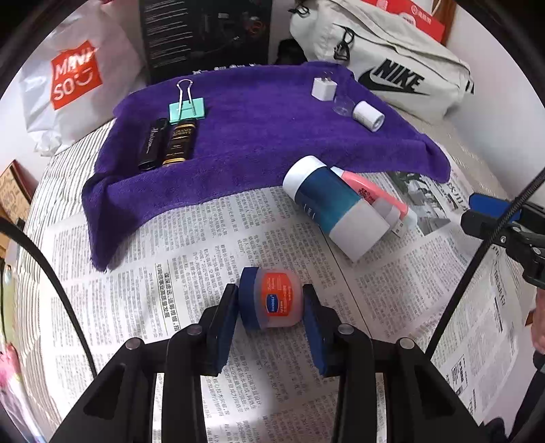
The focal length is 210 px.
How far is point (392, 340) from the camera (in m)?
0.110
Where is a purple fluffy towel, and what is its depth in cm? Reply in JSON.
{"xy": [264, 120], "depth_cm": 20.5}
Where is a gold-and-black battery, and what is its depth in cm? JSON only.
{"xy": [178, 151], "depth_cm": 16.3}
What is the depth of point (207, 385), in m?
0.096
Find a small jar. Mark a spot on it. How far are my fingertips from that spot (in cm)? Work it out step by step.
Where the fingertips would meet: pixel (268, 291), depth: about 13.1 cm
Small jar: pixel (269, 294), depth: about 10.7 cm
Ahead = object depth - fingertip depth = 10.7 - 13.1 = -2.4 cm
Right of the fingertips: about 0.0 cm
Down from the fingertips: about -0.4 cm
Distance = sqrt(ahead^2 + right^2 + down^2) = sqrt((-2.4)^2 + 0.0^2 + (-0.4)^2) = 2.4 cm
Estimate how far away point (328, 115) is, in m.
0.224
